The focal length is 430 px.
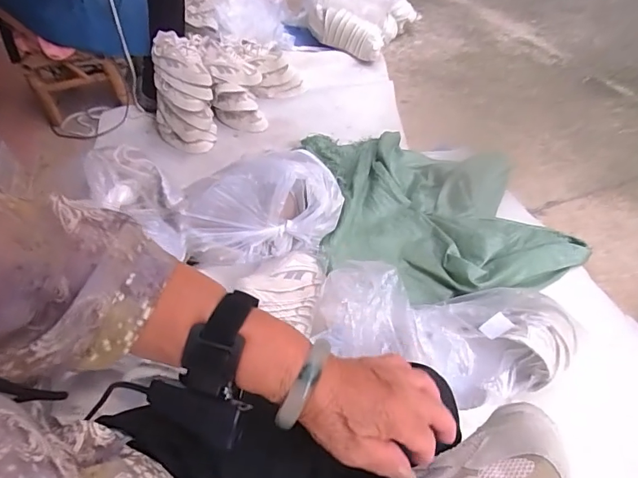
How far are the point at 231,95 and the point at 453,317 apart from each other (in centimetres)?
103.1

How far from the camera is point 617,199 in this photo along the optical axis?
119.9 centimetres

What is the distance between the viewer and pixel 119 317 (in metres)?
0.27

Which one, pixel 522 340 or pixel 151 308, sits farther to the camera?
pixel 522 340

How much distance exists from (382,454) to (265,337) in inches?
4.44

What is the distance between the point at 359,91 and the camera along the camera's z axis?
1.60m

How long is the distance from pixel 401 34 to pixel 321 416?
6.884 feet

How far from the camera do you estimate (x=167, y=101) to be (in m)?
1.34

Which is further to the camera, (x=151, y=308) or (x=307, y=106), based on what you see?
(x=307, y=106)

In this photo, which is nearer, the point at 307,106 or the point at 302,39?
the point at 307,106

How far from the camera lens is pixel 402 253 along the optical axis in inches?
41.09

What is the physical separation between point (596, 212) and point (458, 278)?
547 millimetres

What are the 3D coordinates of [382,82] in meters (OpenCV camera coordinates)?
(0.248, -0.611, 1.653)

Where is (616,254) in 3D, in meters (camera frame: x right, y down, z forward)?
(0.757, 0.039, 1.054)

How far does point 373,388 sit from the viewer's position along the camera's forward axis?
294 mm

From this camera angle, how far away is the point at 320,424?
0.917ft

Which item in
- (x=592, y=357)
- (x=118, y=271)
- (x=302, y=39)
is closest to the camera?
(x=118, y=271)

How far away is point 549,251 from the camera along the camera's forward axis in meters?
1.00

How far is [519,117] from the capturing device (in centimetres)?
148.2

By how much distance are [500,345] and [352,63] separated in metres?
1.39

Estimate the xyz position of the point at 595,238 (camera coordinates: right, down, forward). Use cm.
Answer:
(72.6, -0.2, 109.0)

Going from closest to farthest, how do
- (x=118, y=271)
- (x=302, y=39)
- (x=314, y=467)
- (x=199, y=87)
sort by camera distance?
1. (x=118, y=271)
2. (x=314, y=467)
3. (x=199, y=87)
4. (x=302, y=39)

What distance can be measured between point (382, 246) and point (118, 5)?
1.11 metres
